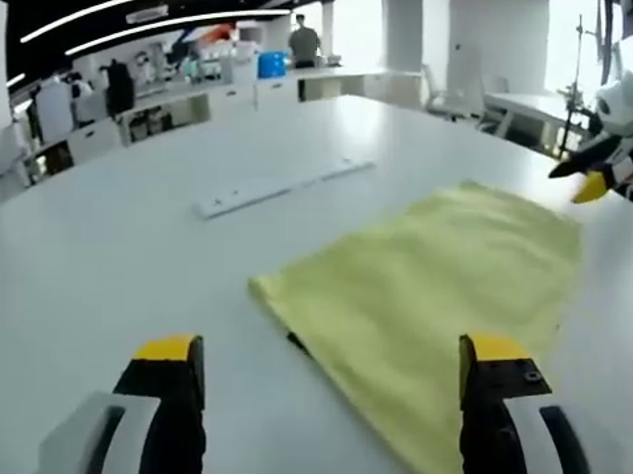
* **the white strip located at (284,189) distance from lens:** 40 cm.
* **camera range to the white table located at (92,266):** 27 cm.
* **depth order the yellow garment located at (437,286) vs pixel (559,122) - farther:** Pixel (559,122).
